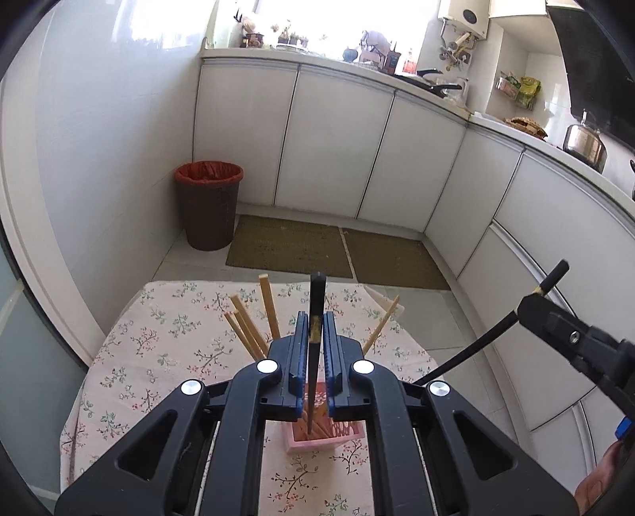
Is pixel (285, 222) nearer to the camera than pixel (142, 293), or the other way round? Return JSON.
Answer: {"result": "pixel (142, 293)"}
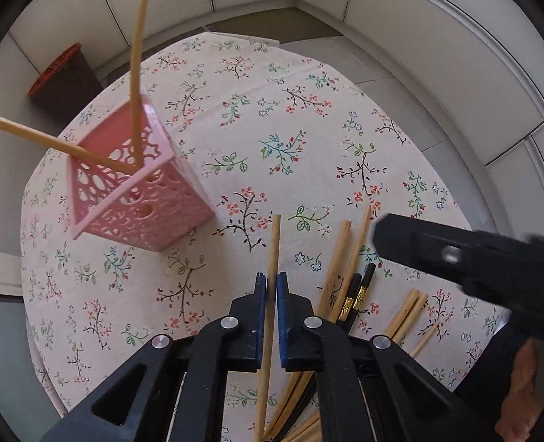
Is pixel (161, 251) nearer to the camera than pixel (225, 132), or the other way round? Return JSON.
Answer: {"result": "pixel (161, 251)"}
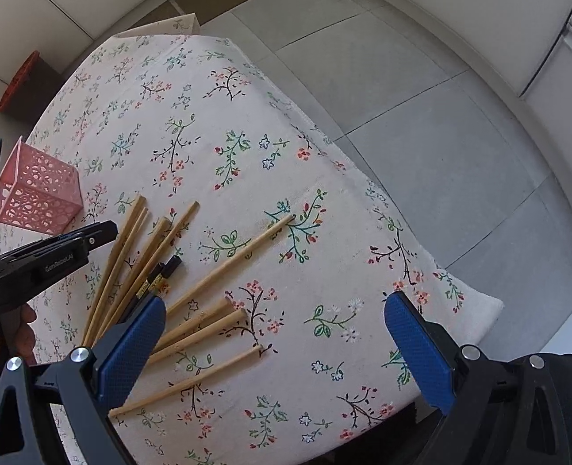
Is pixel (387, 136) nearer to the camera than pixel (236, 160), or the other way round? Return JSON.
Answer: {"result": "pixel (236, 160)"}
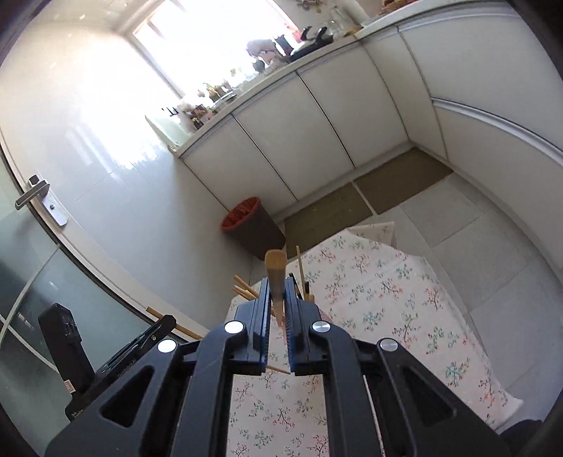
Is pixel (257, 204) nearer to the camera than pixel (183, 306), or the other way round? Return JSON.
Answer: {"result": "pixel (183, 306)"}
